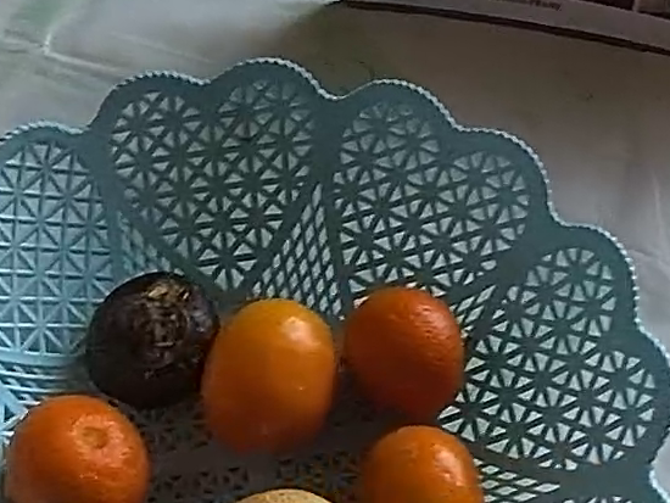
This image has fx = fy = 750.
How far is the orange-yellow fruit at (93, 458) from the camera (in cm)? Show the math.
Physical span ~ 3.8 cm
Edge pixels: (5, 457), (148, 460)
Span in pixels = sqrt((148 - 5)**2 + (460 - 457)**2) = 143 px
Distance = focal length * physical span / span in pixels = 750 * 3.8 / 143 = 19.9 cm
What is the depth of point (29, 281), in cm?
22.5
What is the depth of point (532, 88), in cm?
30.8
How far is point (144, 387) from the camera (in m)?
0.215
